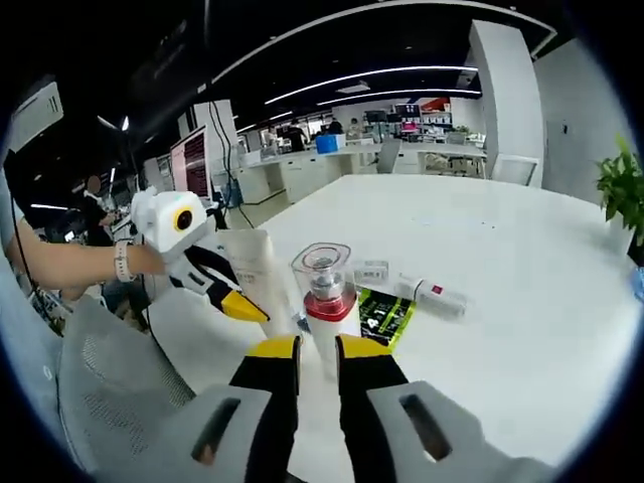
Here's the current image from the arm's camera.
**depth check: the spot at pixel column 254, row 280 beyond the spot at pixel column 399, row 317?**
No.

**Tell me the distance between the camera and the spot at pixel column 434, row 99.**
14.5 feet.

**is the spot at pixel column 311, row 86 nearer to camera compared to the spot at pixel column 313, row 190**
No.

**Need to know how much deeper the spot at pixel column 355, row 121 is than the spot at pixel column 176, row 296.**
15.0 feet.

